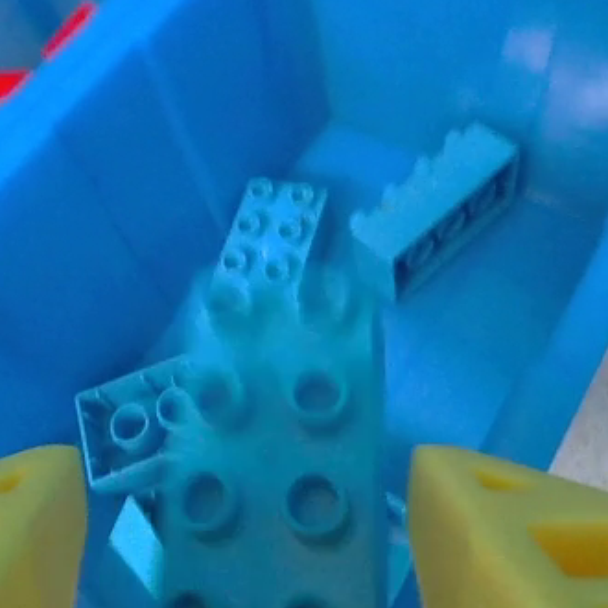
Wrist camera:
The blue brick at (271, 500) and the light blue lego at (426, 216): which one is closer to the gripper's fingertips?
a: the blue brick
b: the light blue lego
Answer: a: the blue brick
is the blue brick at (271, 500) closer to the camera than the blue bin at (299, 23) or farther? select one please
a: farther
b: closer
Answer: b: closer
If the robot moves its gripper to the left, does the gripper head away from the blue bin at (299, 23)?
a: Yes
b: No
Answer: a: Yes
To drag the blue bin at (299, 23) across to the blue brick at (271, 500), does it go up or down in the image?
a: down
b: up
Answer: a: down
